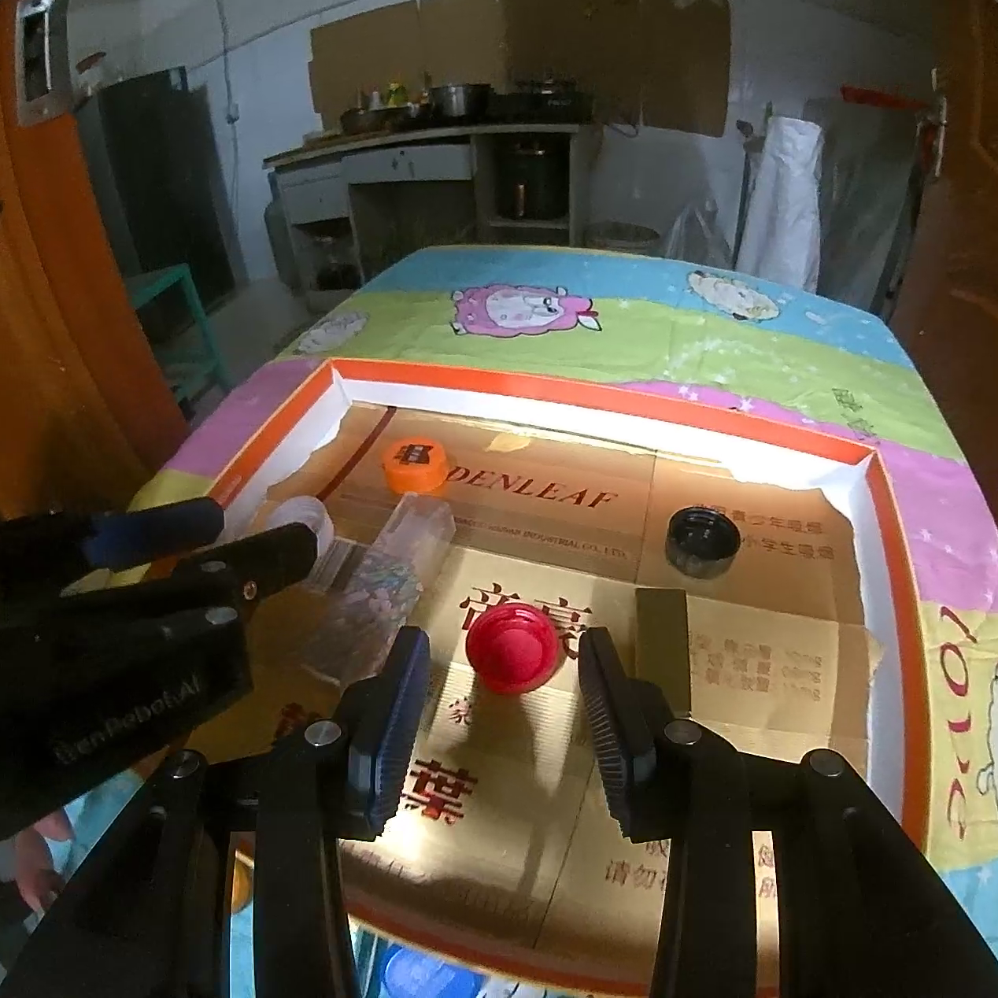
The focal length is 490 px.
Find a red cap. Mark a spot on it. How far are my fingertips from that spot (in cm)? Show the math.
Where the fingertips would meet: pixel (511, 647), depth ≈ 12.9 cm
Red cap: pixel (513, 645), depth ≈ 16.1 cm
Forward = object depth - fingertip depth = 16.1 - 12.9 = 3.2 cm
Right of the fingertips ≈ 0.1 cm
Down from the fingertips ≈ 0.8 cm
Straight-line distance = sqrt(forward^2 + right^2 + down^2) = sqrt(3.2^2 + 0.1^2 + 0.8^2) = 3.3 cm
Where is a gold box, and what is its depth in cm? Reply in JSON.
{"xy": [663, 637], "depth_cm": 14.8}
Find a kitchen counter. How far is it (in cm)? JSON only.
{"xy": [423, 145], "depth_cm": 126.0}
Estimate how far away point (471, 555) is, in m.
0.195
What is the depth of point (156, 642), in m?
0.068
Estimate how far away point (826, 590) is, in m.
0.171
